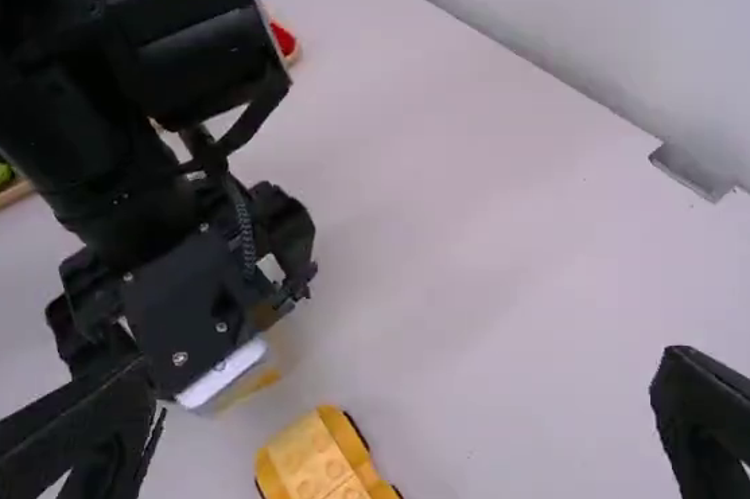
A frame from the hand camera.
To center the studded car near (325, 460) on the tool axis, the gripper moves 4.2 centimetres left and 17.4 centimetres down.
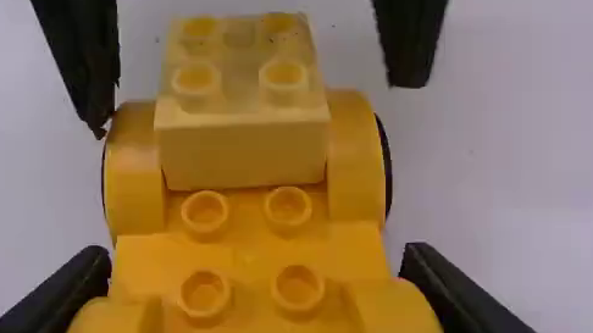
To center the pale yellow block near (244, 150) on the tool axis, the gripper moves 0.4 centimetres left and 2.4 centimetres up.
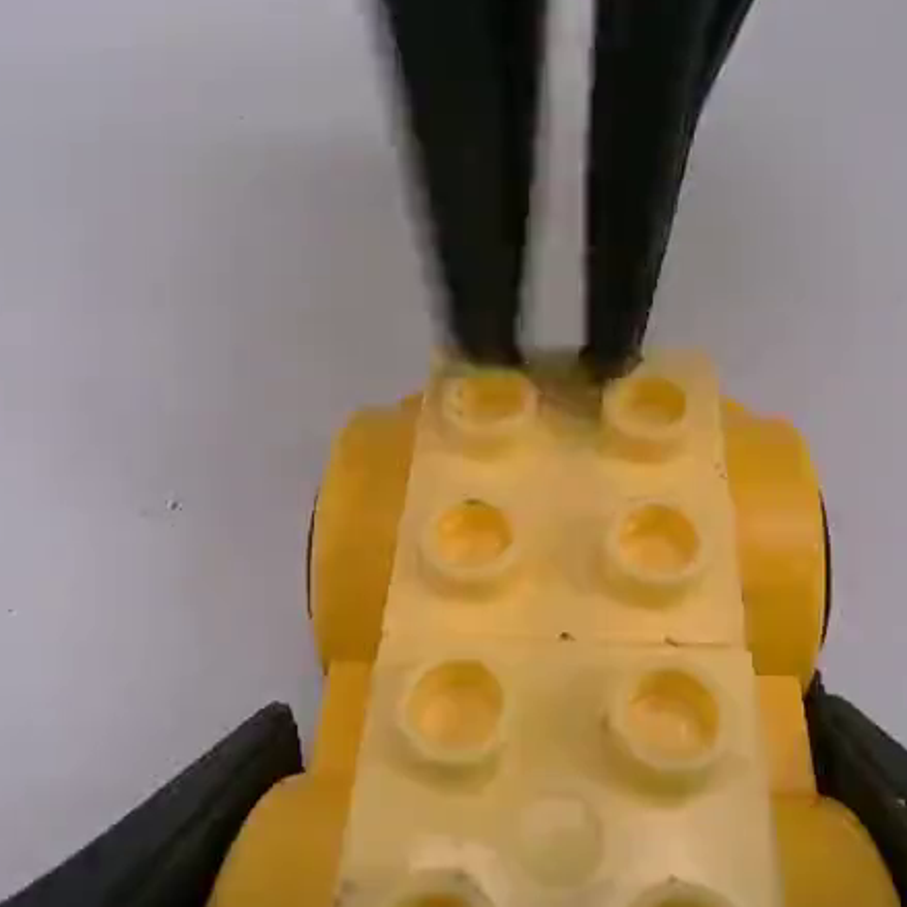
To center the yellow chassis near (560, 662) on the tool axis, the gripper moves 0.1 centimetres right and 2.9 centimetres up.
